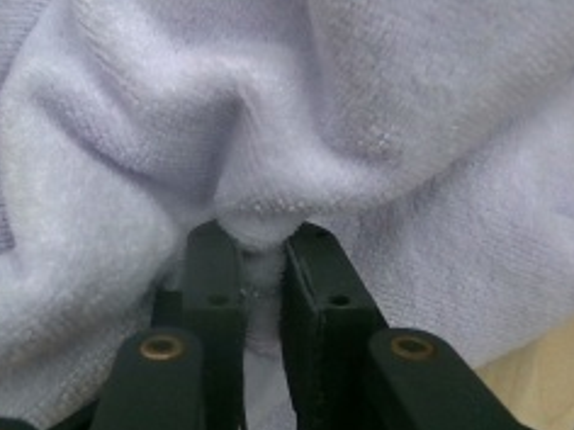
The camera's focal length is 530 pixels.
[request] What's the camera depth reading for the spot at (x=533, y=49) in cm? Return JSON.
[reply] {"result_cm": 9.8}
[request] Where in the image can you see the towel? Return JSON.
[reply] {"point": [361, 98]}
